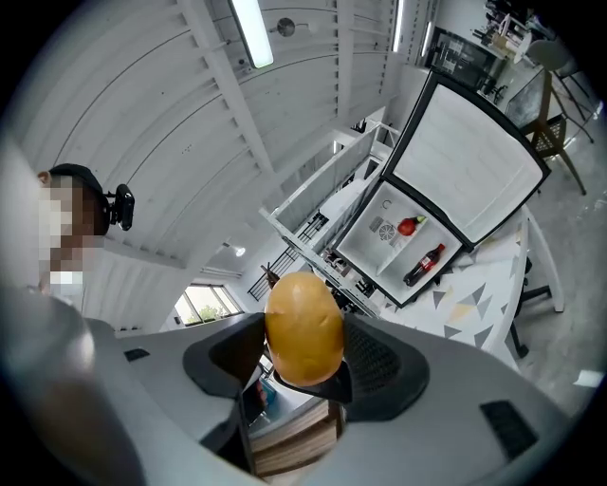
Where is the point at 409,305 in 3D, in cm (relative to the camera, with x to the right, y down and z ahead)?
(50.6, 30.2, 57.2)

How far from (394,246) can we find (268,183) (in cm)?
185.7

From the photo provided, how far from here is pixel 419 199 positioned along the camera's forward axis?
42.1cm

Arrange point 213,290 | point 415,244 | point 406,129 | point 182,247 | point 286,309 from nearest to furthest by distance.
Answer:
1. point 286,309
2. point 406,129
3. point 415,244
4. point 182,247
5. point 213,290

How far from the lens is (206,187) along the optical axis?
147.9 cm

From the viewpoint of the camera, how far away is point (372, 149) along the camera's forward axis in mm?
1911

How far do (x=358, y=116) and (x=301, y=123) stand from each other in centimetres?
178.4

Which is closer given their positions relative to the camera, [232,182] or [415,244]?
[415,244]

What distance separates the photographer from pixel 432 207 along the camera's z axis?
0.401 meters

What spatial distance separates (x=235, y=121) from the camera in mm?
1196

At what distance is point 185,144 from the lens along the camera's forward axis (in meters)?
0.982

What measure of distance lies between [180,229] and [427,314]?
2365mm

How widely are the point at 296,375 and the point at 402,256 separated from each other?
805 mm

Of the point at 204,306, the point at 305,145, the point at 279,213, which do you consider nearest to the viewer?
the point at 279,213

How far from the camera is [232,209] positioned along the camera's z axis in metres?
1.924

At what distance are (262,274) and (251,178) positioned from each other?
534.1 centimetres

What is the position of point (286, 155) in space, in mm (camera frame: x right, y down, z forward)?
(-280, -1401, 2089)

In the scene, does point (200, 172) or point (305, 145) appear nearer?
point (200, 172)

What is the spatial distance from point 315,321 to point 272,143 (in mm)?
2295

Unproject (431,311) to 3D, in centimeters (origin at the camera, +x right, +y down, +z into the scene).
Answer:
(48.2, 26.4, 41.0)

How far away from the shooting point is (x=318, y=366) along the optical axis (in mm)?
74

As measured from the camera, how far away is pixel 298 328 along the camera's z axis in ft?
0.267

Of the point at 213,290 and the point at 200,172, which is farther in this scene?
the point at 213,290
